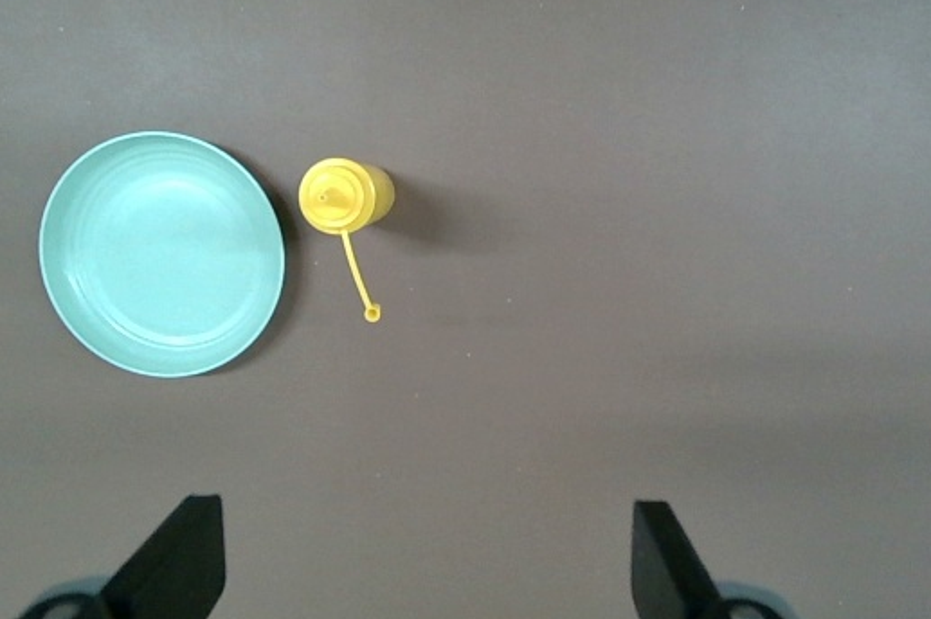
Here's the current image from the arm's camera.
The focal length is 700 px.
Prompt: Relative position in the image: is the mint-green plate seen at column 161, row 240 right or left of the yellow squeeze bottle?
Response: left

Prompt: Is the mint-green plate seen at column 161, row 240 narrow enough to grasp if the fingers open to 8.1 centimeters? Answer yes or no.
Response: no

